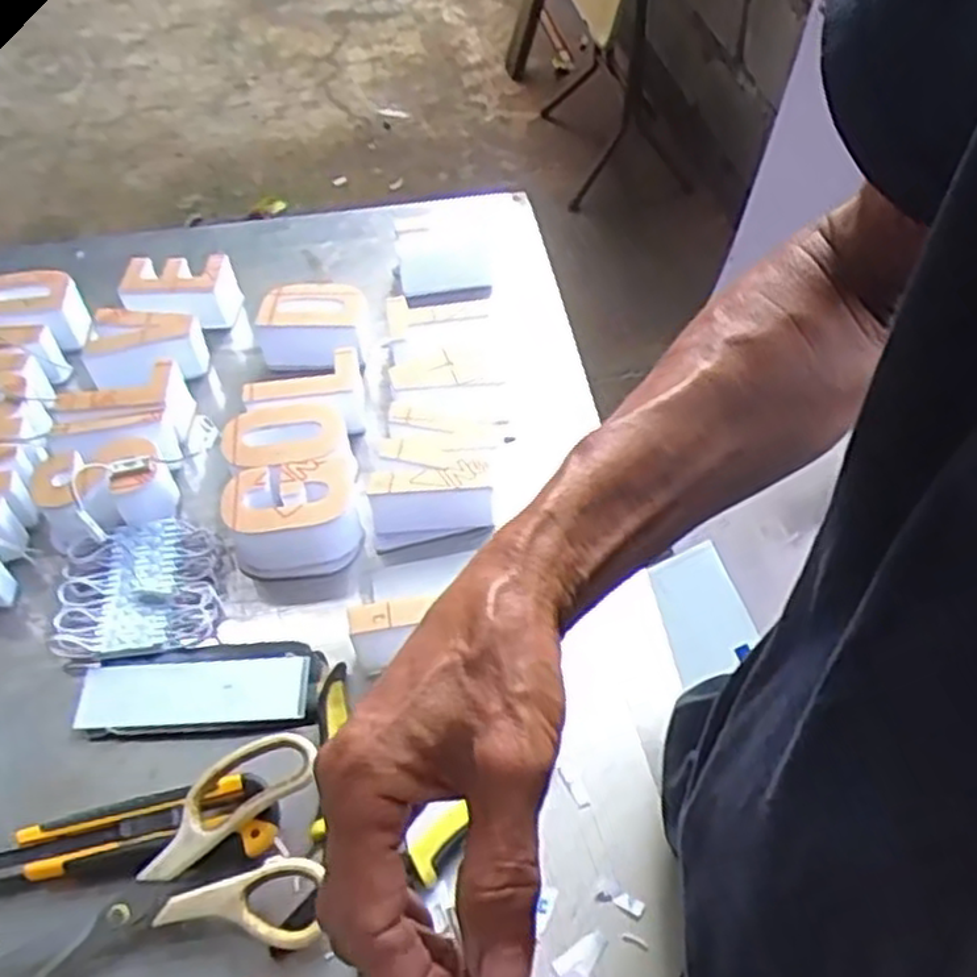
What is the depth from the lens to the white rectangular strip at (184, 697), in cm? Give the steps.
Edges: (79, 698), (320, 685)
Actual size across the line of sight ≈ 14.6 cm
Apparent size = sqrt((320 - 79)^2 + (698 - 685)^2) = 241 px
Focal length ≈ 880 px
Distance from the camera = focal length * actual size / apparent size = 880 * 14.6 / 241 = 53.3 cm
